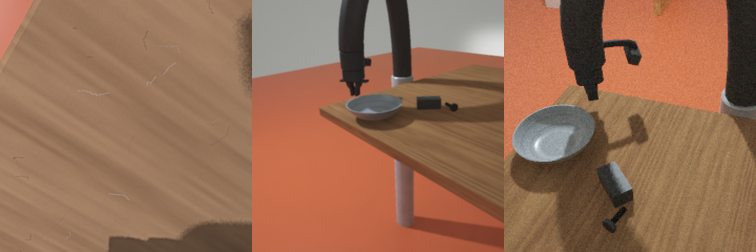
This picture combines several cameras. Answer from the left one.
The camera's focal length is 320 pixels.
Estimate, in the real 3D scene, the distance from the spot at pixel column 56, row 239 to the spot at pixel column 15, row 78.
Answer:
Approximately 6.6 cm.
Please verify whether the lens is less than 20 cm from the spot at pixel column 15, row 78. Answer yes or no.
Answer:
yes
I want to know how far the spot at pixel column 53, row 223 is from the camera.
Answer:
Looks like 11.8 cm.
